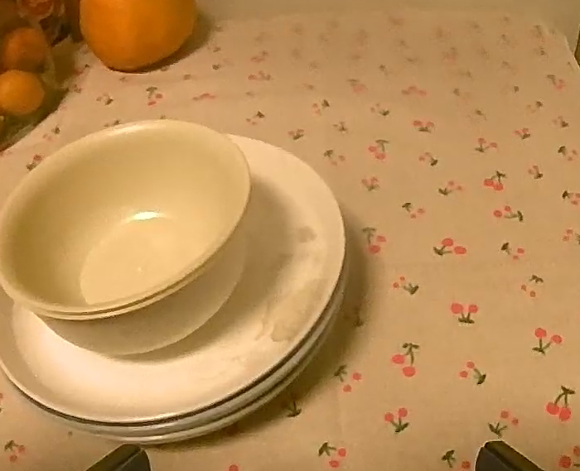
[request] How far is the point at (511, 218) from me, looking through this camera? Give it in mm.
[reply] ~341 mm
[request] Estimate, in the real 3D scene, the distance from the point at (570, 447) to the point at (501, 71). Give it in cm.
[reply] ~31 cm
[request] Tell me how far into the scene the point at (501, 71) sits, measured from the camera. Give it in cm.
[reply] ~45 cm
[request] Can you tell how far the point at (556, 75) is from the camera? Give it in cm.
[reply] ~43 cm
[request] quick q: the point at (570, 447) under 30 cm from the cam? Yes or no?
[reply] yes
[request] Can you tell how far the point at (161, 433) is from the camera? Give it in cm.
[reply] ~24 cm
